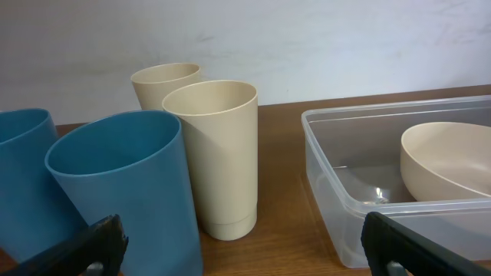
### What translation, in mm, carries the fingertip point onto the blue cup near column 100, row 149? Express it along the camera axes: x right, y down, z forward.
(-135, -23, 134)

